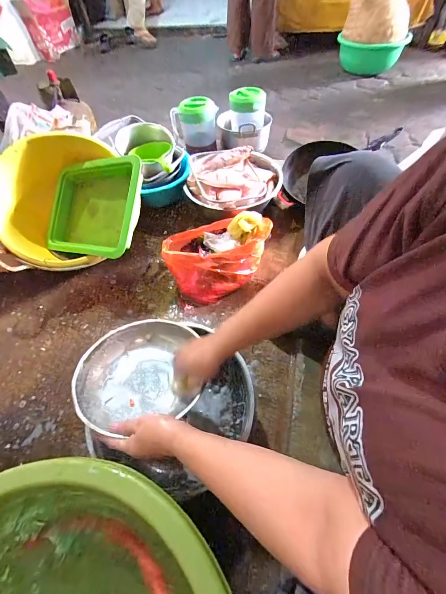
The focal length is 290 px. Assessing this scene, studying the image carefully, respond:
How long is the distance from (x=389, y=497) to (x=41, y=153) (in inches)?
43.32

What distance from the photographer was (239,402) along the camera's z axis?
68.6 centimetres

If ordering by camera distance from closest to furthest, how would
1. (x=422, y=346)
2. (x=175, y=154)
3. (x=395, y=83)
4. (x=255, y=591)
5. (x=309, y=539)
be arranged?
(x=422, y=346), (x=309, y=539), (x=255, y=591), (x=175, y=154), (x=395, y=83)

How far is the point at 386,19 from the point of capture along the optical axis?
4.896 feet

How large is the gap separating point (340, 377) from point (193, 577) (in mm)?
286

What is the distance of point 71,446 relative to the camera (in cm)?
67.5

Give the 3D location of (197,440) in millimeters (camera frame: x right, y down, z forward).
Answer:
(-35, 186, 392)

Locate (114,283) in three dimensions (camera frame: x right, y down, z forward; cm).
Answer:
(-35.9, -5.1, 92.7)

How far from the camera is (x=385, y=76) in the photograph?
168.3cm

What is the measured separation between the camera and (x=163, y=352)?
0.624 m

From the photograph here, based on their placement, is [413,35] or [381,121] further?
[413,35]

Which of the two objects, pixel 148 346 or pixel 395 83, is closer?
pixel 148 346

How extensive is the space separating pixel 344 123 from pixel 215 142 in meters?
0.728

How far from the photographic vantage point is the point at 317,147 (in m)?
1.031

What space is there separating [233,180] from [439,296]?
0.845 metres

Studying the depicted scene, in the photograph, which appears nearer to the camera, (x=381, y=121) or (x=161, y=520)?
(x=161, y=520)

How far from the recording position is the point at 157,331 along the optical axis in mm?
640

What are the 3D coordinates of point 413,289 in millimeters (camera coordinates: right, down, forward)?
(147, -7, 226)

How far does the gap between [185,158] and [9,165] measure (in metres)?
0.556

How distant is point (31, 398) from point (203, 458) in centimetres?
59.8

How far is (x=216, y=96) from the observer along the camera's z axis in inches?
74.95

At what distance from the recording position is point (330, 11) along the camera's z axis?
1.738 meters

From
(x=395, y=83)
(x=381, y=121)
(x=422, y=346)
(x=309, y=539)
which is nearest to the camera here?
(x=422, y=346)
